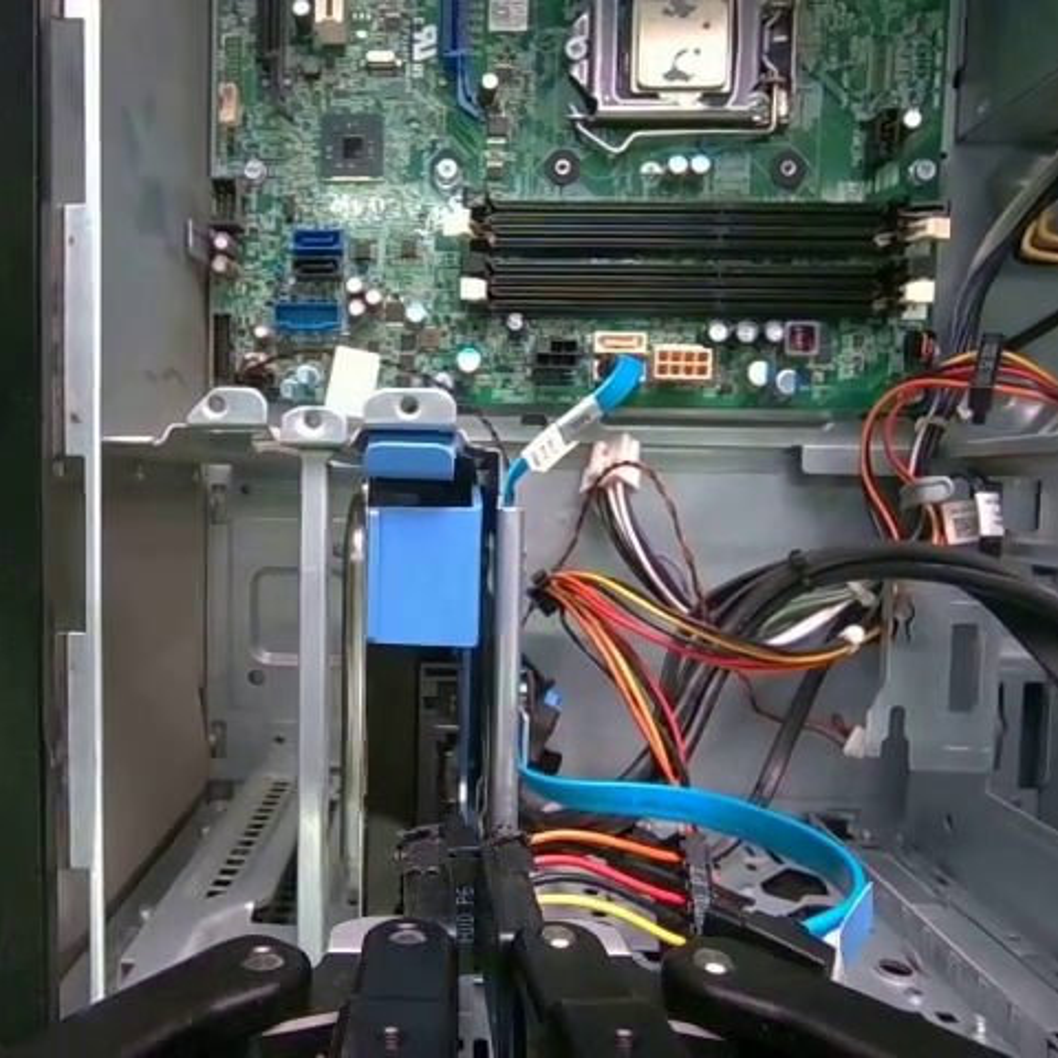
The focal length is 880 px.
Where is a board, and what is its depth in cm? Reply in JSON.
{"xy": [871, 56], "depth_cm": 29.1}
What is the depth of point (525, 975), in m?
0.107
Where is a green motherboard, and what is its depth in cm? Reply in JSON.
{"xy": [499, 197], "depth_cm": 29.9}
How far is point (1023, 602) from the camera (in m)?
0.213
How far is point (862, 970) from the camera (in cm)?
22.6
